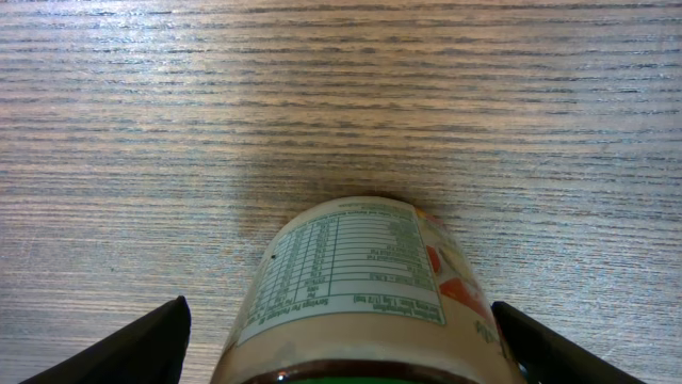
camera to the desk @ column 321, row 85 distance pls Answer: around 9.2 cm
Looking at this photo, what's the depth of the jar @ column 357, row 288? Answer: around 6.8 cm
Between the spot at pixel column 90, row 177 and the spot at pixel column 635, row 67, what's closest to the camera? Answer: the spot at pixel column 635, row 67
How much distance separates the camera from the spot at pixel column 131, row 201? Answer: around 11.1 cm
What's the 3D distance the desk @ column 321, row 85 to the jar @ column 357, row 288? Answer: around 5.4 cm
